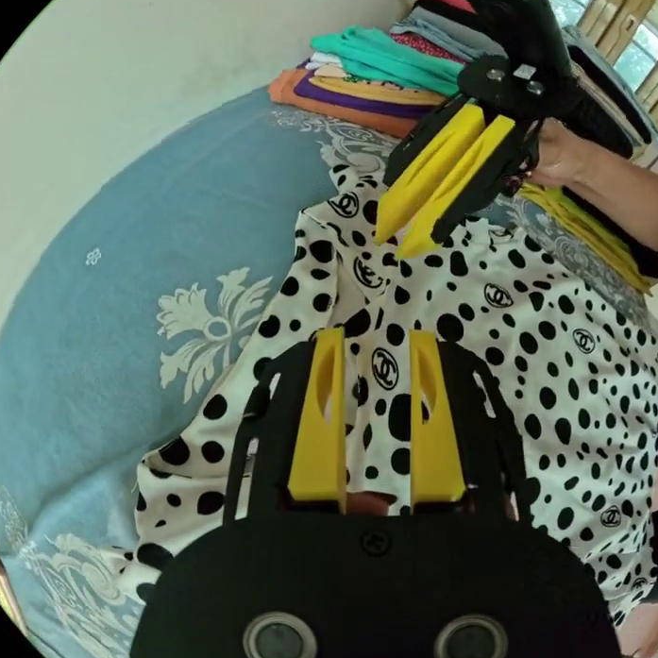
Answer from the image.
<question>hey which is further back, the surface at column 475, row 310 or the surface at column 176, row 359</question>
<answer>the surface at column 475, row 310</answer>
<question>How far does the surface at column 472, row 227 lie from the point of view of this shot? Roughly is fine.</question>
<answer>363 mm</answer>
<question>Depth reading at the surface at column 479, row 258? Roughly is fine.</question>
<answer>356 mm</answer>
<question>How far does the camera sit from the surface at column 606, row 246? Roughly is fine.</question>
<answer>401 mm</answer>
